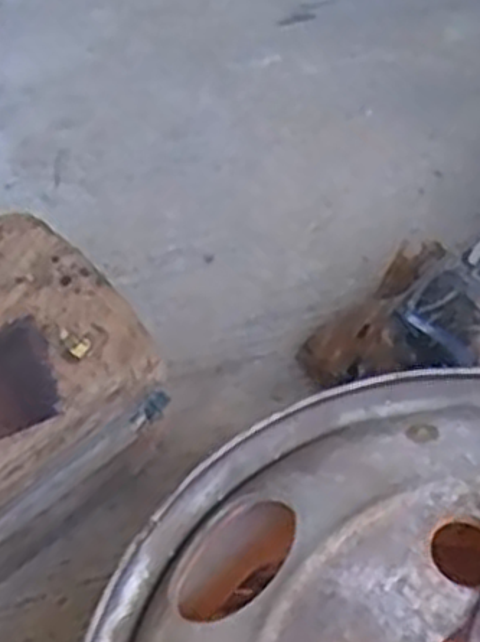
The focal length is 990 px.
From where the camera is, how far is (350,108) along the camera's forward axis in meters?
0.961

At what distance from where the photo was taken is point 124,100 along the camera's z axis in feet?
3.081

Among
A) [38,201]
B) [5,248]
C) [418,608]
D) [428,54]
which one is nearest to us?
[418,608]

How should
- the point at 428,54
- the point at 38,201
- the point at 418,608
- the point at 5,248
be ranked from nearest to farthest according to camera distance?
1. the point at 418,608
2. the point at 5,248
3. the point at 38,201
4. the point at 428,54

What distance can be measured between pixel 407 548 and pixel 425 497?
0.099 feet

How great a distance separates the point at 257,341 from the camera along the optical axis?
2.590 ft

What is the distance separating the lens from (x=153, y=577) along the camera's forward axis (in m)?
0.509

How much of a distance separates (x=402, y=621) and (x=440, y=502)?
0.064 m

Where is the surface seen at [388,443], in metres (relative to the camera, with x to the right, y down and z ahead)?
(0.077, 0.064, 0.536)

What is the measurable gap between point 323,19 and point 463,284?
471mm

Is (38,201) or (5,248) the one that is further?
(38,201)

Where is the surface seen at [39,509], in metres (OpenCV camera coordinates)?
(-0.127, 0.120, 0.621)

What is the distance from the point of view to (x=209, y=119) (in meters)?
0.941

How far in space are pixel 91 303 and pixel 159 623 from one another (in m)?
0.213

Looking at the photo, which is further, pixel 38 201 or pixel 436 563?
pixel 38 201

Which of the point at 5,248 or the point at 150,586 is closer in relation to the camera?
the point at 150,586

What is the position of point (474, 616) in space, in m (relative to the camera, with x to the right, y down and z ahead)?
(0.104, 0.132, 0.463)

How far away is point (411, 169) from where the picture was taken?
0.917 m

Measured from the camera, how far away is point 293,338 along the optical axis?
797 millimetres

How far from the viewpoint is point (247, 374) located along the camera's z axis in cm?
77.4

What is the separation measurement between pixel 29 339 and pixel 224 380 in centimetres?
21.3

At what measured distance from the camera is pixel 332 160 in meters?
0.923

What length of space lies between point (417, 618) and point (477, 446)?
10.4 cm
